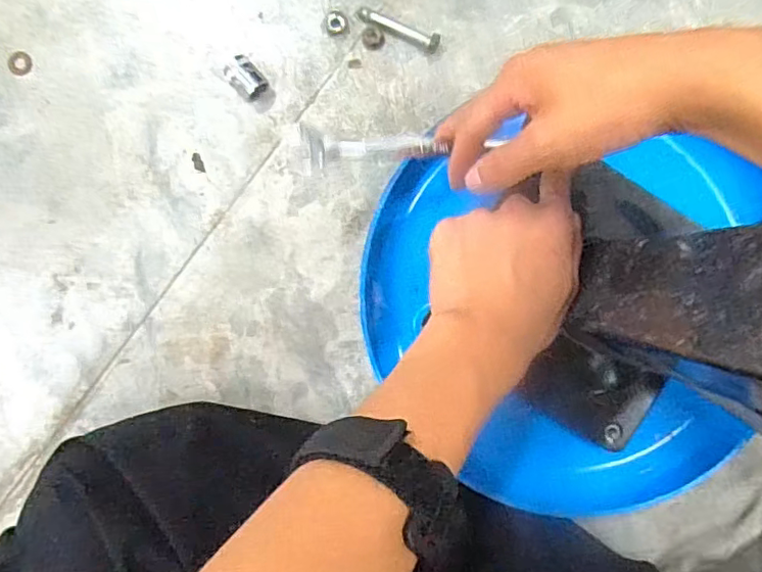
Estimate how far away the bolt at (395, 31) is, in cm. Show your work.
Edge pixels: (357, 15), (440, 45)
Real size ~ 6.1 cm
Size in the image = sqrt((440 - 357)**2 + (45 - 15)**2) = 88 px
Focal length ~ 580 px
Depth = focal length * real size / size in the image = 580 * 6.1 / 88 = 40.2 cm
